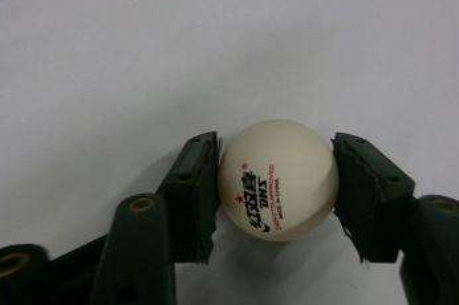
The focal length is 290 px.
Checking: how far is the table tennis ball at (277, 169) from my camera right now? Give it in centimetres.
That's 7.3cm.
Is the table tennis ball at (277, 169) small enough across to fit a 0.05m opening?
Yes.
